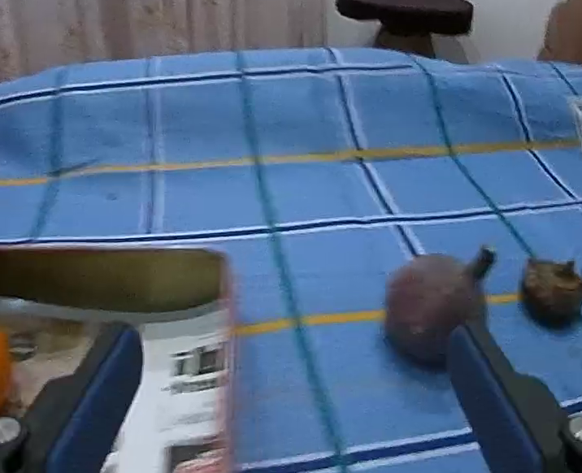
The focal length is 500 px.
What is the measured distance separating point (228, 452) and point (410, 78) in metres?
0.34

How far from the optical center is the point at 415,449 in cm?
18.6

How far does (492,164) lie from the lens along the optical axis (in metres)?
0.37

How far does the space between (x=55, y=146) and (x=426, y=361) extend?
1.017ft

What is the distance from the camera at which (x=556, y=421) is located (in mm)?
76

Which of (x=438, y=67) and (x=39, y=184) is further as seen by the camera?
(x=438, y=67)

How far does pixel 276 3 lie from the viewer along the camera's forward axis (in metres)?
1.95

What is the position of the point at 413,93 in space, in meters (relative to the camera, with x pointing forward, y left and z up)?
(0.386, -0.100, 0.116)

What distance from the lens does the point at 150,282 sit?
0.23 metres

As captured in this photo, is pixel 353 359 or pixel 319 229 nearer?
pixel 353 359

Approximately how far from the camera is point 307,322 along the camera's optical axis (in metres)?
0.24

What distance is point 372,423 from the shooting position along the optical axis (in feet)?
0.65

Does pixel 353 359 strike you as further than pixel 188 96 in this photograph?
No

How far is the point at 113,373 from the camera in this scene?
98 millimetres

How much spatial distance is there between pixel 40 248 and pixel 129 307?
0.178ft

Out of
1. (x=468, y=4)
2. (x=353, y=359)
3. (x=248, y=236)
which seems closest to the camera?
(x=353, y=359)

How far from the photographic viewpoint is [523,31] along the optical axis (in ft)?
7.08

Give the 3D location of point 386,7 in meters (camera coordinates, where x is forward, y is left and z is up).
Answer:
(1.828, -0.387, 0.917)

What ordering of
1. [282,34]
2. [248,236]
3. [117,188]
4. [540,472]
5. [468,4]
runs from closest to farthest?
[540,472] → [248,236] → [117,188] → [468,4] → [282,34]

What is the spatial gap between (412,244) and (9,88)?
1.162ft

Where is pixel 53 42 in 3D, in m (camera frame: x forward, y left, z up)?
(1.055, 0.588, 0.467)

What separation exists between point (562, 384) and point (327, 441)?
4.59 inches

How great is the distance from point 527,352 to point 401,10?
74.56 inches
